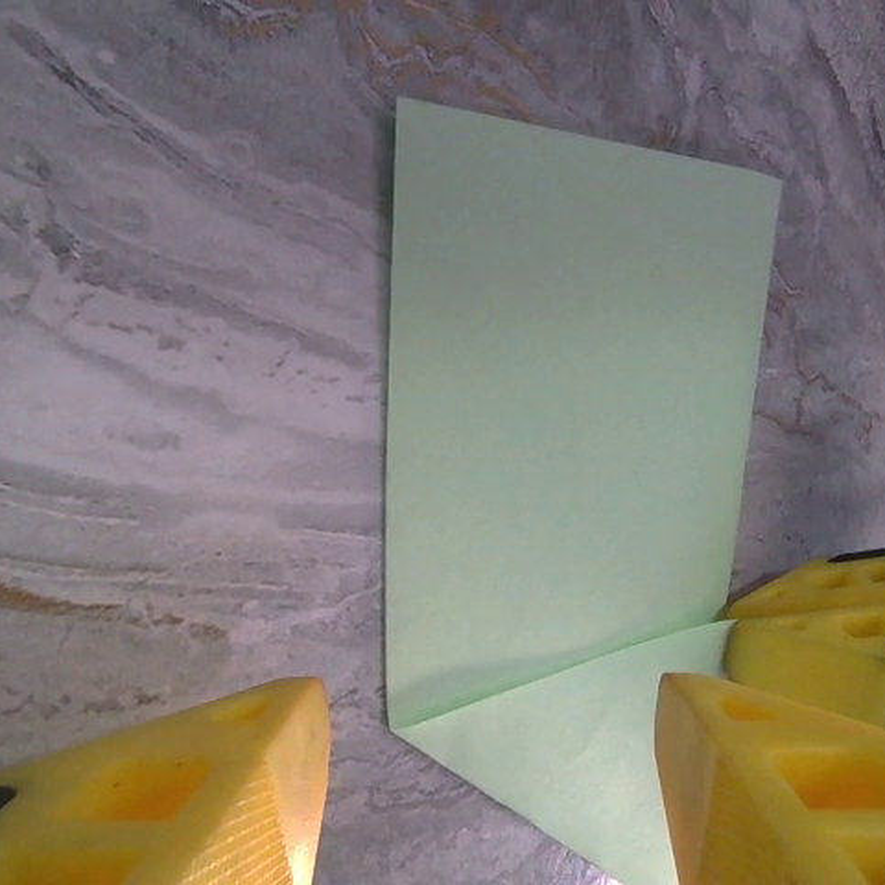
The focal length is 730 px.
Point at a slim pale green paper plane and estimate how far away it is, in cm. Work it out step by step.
Position in the image: (583, 277)
Edge pixels: (508, 804), (590, 138)
Size in pixels = sqrt((590 - 508)**2 + (804 - 138)**2) = 671 px
Real size ~ 12.8 cm
Depth = focal length * real size / size in pixels = 730 * 12.8 / 671 = 13.9 cm
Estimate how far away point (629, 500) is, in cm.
15.5
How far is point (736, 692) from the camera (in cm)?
8.4
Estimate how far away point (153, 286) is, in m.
0.088
